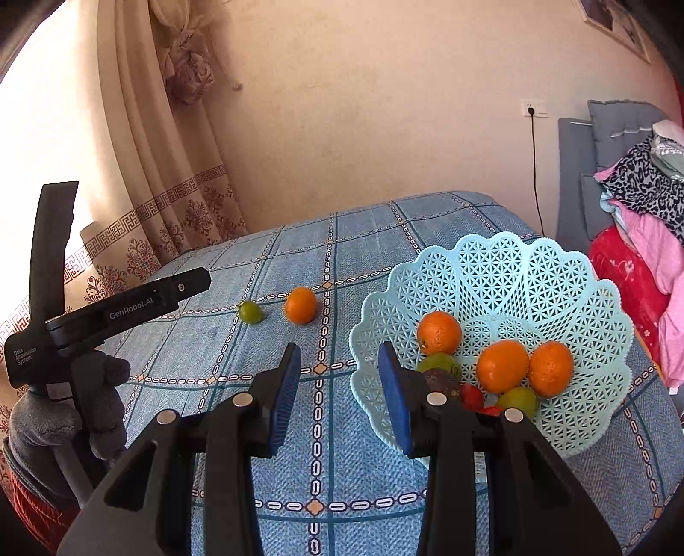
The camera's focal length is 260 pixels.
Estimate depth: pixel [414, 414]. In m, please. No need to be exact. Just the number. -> 0.07
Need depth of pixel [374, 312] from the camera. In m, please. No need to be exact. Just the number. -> 0.22
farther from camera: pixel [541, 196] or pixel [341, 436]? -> pixel [541, 196]
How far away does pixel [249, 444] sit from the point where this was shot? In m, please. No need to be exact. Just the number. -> 0.07
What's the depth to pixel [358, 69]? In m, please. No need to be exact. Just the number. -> 0.83
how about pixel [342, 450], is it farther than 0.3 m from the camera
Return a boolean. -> False
